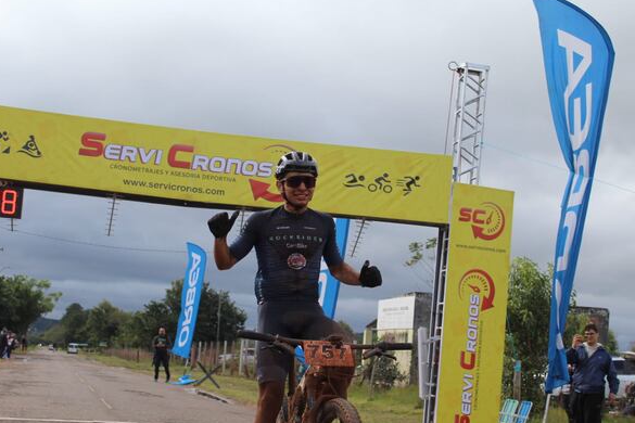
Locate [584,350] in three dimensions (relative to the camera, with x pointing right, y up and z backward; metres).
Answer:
(4.10, -2.14, -12.95)

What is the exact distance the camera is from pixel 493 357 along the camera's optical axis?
13231 millimetres

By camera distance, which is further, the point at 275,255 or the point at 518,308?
the point at 518,308

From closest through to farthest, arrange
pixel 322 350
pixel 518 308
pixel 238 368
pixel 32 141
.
1. pixel 322 350
2. pixel 32 141
3. pixel 518 308
4. pixel 238 368

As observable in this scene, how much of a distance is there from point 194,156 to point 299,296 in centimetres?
763

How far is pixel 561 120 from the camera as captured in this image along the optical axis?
11159mm

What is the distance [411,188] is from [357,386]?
20695 mm

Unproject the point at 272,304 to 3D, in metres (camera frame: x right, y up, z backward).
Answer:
(-0.28, -0.58, -5.25)

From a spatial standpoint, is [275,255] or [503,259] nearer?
[275,255]

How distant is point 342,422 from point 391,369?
29937 mm

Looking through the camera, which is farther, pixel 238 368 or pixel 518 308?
pixel 238 368

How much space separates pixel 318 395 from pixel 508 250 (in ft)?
30.2

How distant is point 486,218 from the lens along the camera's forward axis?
13.4 meters

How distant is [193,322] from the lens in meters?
26.5

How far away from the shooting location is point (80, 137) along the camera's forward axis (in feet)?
40.4

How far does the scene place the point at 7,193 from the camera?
12.1m

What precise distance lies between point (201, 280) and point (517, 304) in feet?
31.5

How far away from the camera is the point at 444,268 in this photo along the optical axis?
43.9 feet

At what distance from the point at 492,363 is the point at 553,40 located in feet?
16.5

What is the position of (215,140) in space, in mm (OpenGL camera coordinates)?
(-1517, 1056, -12681)

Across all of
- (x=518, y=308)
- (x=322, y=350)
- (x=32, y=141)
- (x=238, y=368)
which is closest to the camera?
(x=322, y=350)

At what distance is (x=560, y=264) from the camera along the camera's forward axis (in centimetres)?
1085

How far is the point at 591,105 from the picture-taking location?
10857 millimetres
